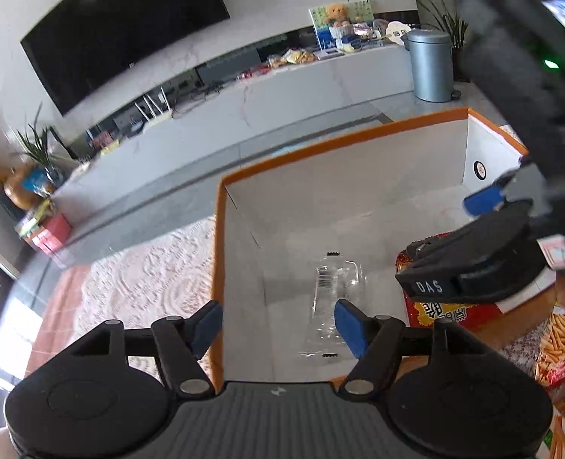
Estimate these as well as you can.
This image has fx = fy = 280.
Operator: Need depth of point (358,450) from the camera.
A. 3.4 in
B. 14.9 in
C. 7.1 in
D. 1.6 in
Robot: D
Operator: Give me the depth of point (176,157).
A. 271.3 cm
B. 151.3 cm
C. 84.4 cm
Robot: B
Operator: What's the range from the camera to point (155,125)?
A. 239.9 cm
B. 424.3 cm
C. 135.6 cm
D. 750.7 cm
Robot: C
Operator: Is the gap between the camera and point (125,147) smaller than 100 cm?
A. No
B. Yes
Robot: A
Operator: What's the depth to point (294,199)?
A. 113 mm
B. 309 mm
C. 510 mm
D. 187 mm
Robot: B
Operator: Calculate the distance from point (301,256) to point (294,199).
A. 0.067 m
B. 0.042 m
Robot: A
